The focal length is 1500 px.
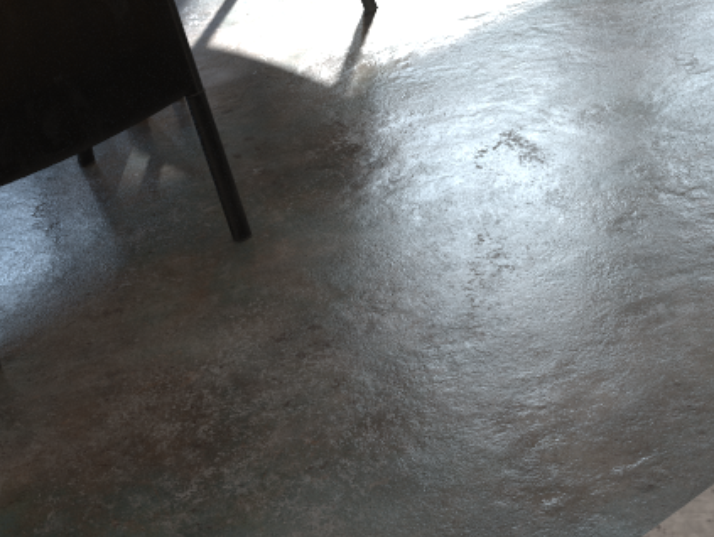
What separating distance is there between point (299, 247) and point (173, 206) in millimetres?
440

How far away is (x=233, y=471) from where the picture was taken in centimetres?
261

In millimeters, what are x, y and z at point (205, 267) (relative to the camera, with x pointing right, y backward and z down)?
(-336, -3297, -1)

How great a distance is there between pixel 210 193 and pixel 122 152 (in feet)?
1.39

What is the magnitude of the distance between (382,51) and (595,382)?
1795 millimetres

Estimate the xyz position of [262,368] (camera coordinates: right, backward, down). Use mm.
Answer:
(-184, -2894, 195)

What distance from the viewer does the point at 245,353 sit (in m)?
2.95

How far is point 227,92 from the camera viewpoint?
418 cm

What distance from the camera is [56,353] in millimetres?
3077

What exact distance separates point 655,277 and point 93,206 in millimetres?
1435

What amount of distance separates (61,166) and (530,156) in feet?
4.10

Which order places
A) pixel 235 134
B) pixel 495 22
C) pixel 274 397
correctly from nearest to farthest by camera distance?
pixel 274 397 < pixel 235 134 < pixel 495 22

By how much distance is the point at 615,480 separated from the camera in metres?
2.43

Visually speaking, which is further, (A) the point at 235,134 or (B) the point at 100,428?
(A) the point at 235,134

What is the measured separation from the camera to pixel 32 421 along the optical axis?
9.40ft

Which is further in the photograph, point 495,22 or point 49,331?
point 495,22

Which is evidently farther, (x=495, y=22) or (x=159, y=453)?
(x=495, y=22)

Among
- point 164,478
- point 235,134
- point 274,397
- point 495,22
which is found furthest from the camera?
point 495,22

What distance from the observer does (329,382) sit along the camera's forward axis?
2.81 m

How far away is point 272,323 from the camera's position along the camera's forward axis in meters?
3.04

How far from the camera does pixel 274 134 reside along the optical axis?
12.7ft

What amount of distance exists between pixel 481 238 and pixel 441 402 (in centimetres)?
60

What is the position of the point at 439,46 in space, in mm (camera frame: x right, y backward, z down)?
(226, -4196, -612)
